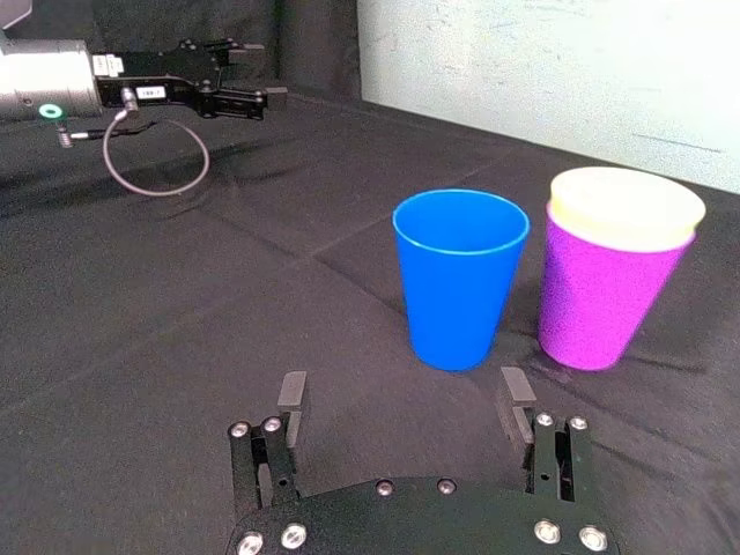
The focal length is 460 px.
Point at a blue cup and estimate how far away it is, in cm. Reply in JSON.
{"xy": [459, 279], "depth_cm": 20.0}
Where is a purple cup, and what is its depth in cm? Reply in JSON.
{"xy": [607, 295], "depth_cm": 20.6}
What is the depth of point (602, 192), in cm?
20.9
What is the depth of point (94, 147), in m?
0.561
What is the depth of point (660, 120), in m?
0.652
